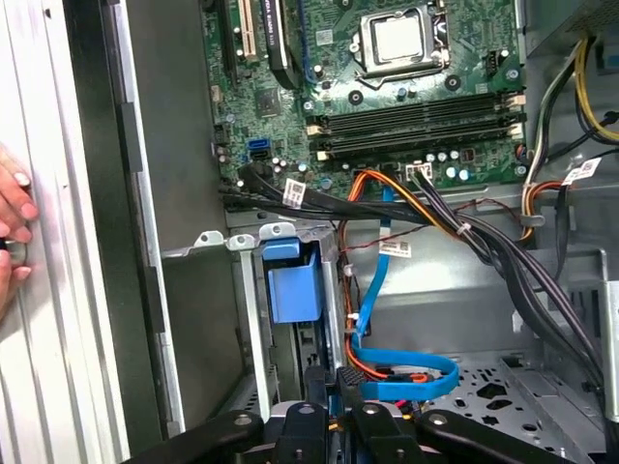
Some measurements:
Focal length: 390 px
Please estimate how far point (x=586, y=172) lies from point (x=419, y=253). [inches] Roughly 5.4 in
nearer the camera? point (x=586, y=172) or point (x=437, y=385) Point (x=437, y=385)
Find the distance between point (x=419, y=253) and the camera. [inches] Roughly 12.9 in
